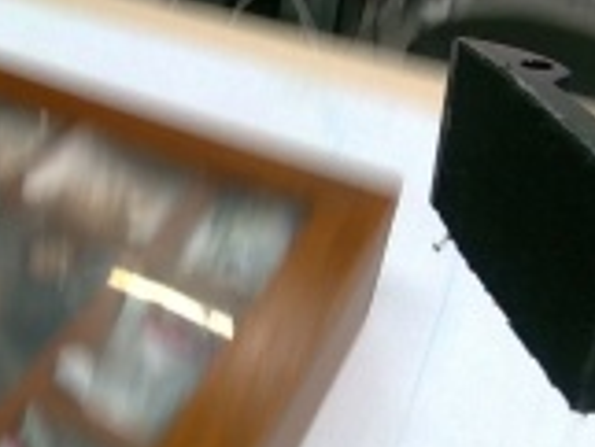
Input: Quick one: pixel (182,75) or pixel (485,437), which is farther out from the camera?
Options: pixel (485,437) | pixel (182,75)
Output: pixel (182,75)
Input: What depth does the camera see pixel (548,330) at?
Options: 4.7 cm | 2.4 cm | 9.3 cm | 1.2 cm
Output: 9.3 cm
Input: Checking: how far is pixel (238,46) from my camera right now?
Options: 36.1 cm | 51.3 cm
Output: 51.3 cm
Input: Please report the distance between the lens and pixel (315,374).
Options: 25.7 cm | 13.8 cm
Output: 25.7 cm
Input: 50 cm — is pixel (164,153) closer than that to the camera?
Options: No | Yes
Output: Yes
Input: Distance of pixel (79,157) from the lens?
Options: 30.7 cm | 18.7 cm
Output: 30.7 cm
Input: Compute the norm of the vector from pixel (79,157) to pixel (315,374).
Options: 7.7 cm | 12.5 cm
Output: 12.5 cm
